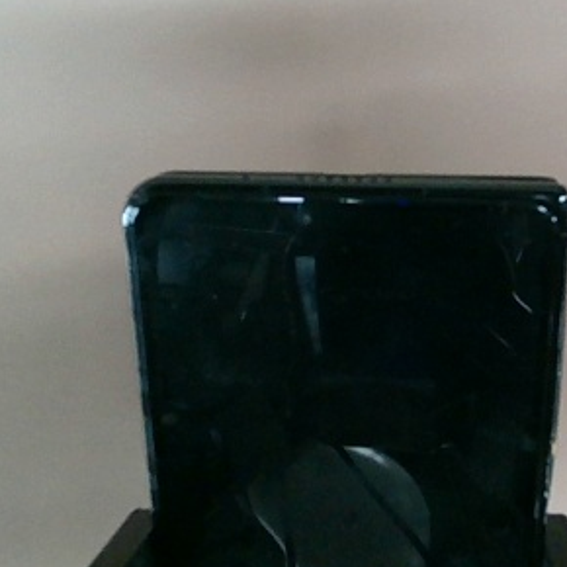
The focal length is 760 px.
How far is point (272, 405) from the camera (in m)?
0.127
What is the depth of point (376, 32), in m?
0.279
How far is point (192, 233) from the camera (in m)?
0.120
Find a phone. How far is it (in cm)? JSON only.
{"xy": [348, 335], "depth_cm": 12.3}
